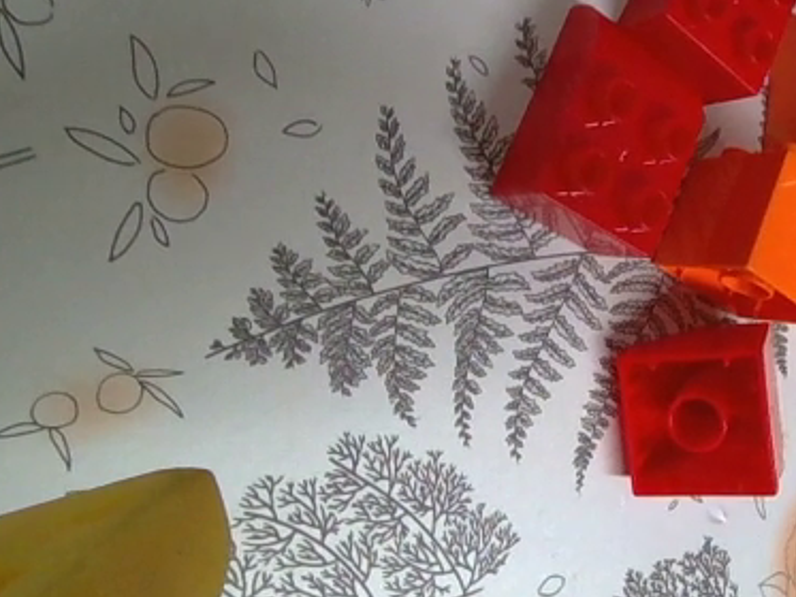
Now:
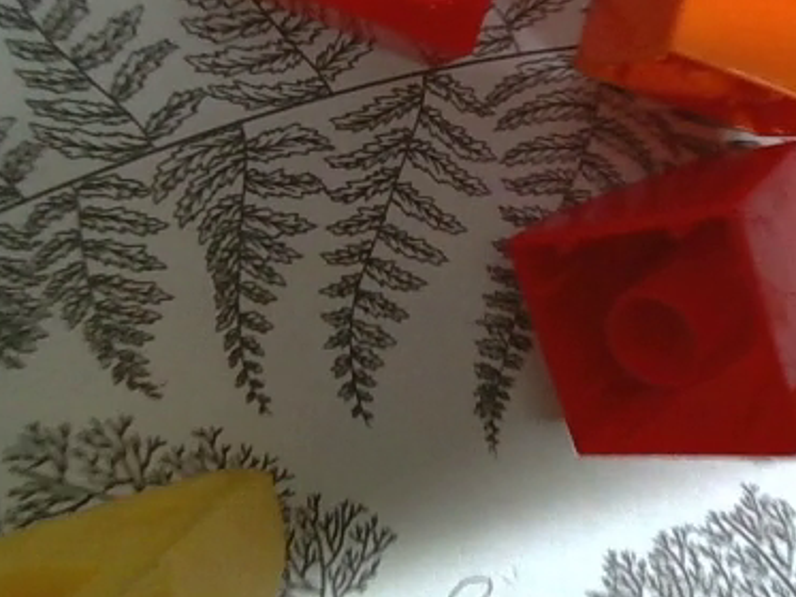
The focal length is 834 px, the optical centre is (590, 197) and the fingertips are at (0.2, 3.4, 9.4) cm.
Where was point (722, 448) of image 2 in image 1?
[723, 494]
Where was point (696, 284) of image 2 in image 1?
[725, 394]
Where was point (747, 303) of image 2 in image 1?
[754, 409]
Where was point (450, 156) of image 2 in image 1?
[586, 304]
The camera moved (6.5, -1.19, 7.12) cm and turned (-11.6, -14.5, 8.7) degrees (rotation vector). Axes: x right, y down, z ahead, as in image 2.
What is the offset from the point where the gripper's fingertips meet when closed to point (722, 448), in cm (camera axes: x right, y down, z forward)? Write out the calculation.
Same point in image 1: (723, 494)
Lens distortion: small
Without the rotation = (723, 494) rotated by (11.6, 14.5, -8.7) degrees = (974, 290)
Shift in x = 974 - 722 = 252 px
Pixels from centre = 974 - 590 = 384 px
Depth = (focal length * move right - pixels from centre * move ahead) / shift = (834 * 6.5 - 384 * 7.12) / 252 = (5421 - 2734.08) / 252 = 2686.92 / 252 = 10.7 cm
Right of the camera = (x - centre x) * depth / focal length = (722 - 590) * 10.7 / 834 = 1.7 cm
Down from the camera = (y - centre y) * depth / focal length = (448 - 197) * 10.7 / 834 = 3.2 cm
From the fingertips = (right, down, depth) - fingertips = (1.7, 3.2, 10.7) - (0.2, 3.4, 9.4) = (1.5, -0.2, 1.3) cm
Would the fingertips close on that exact spot? maybe
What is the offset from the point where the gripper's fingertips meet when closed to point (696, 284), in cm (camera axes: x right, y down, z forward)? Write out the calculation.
Same point in image 1: (725, 394)
Lens distortion: small
Without the rotation = (725, 394) rotated by (11.6, 14.5, -8.7) degrees = (967, 190)
Shift in x = 967 - 696 = 271 px
Pixels from centre = 967 - 590 = 377 px
Depth = (focal length * move right - pixels from centre * move ahead) / shift = (834 * 6.5 - 377 * 7.12) / 271 = (5421 - 2684.24) / 271 = 2736.76 / 271 = 10.1 cm
Right of the camera = (x - centre x) * depth / focal length = (696 - 590) * 10.1 / 834 = 1.3 cm
Down from the camera = (y - centre y) * depth / focal length = (284 - 197) * 10.1 / 834 = 1.1 cm
From the fingertips = (right, down, depth) - fingertips = (1.3, 1.1, 10.1) - (0.2, 3.4, 9.4) = (1.1, -2.3, 0.7) cm
Would the fingertips close on that exact spot? no
